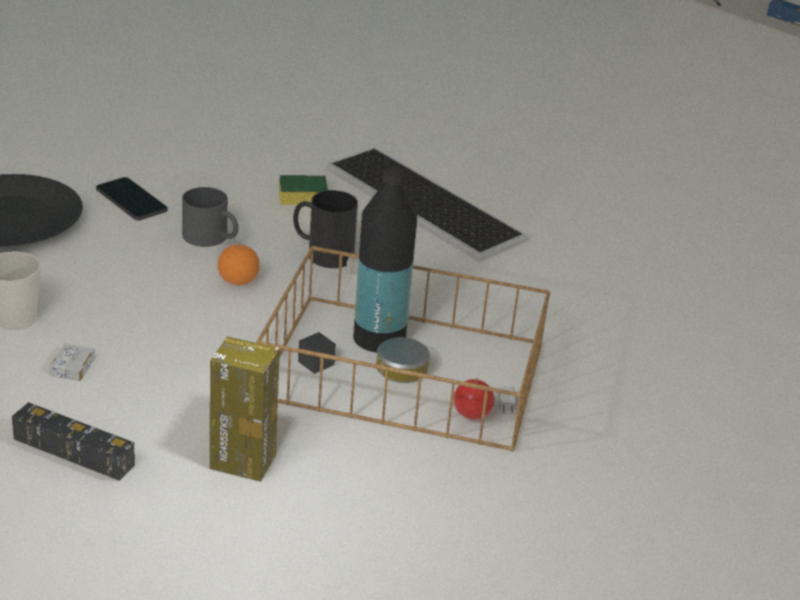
The mug at (330, 226) and the box at (72, 362) are fifty-three centimetres apart.
The plug at (507, 400) and the can at (403, 358) are eighteen centimetres apart.
Pixel (211, 418) and pixel (295, 152) are one hundred one centimetres apart.
